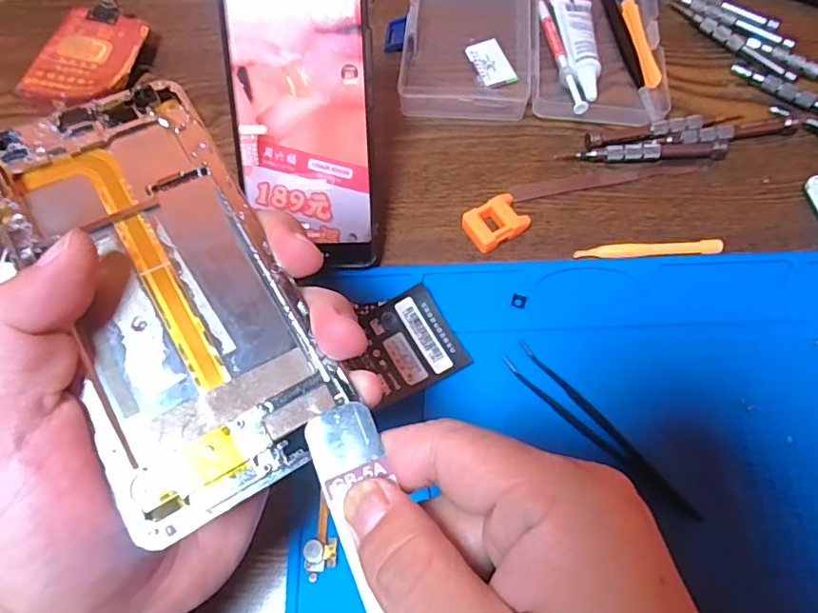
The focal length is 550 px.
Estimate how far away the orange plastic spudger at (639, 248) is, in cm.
31.8
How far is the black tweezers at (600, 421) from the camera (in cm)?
27.6
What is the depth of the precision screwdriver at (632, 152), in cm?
34.4
